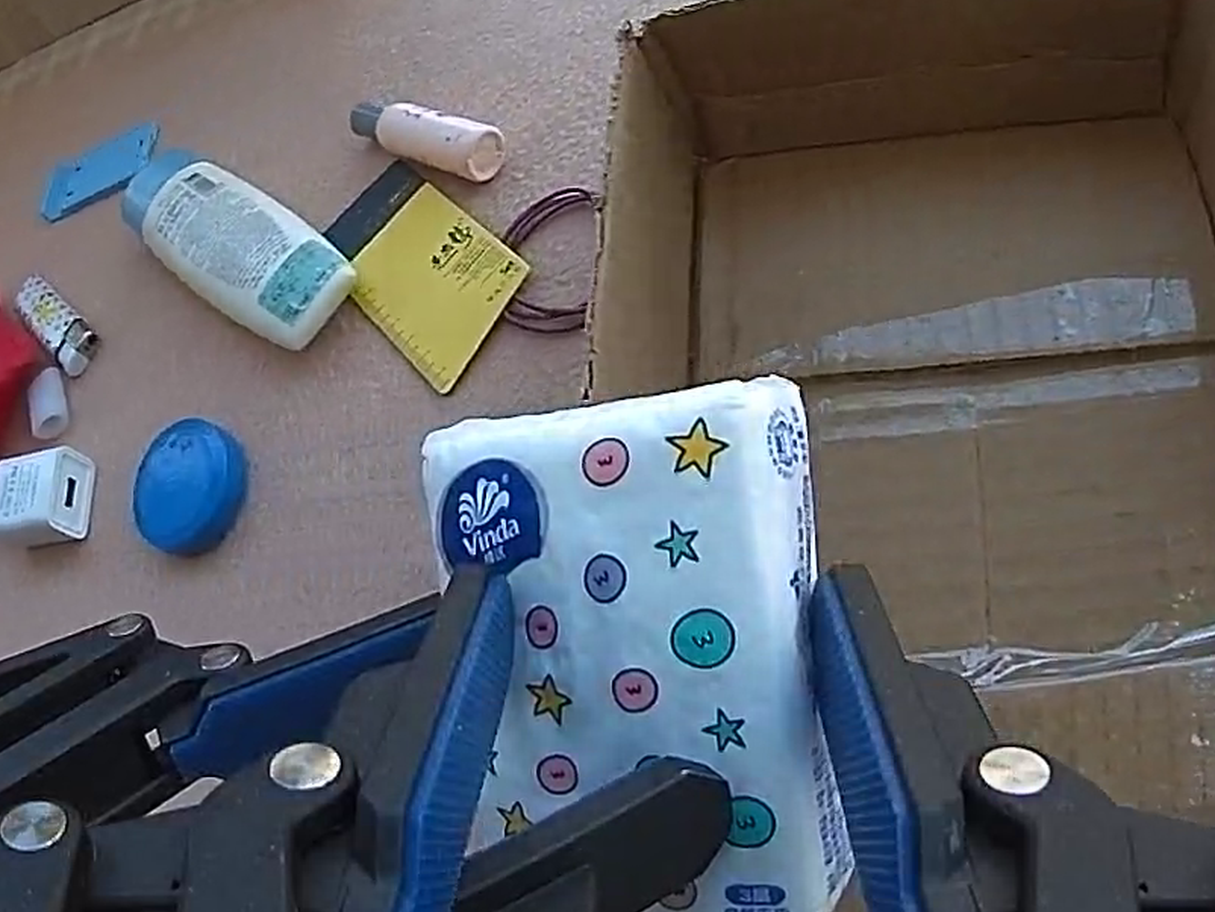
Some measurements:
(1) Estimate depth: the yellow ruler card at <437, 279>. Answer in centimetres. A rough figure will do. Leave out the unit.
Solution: 31
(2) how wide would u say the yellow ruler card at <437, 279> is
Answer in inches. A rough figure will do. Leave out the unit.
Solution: 2
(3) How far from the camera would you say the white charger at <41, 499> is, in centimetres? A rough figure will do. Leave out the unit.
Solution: 31
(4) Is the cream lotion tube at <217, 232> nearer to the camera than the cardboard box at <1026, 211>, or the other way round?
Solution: cardboard box
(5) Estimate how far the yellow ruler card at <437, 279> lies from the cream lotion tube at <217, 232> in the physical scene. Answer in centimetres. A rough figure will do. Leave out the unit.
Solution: 10
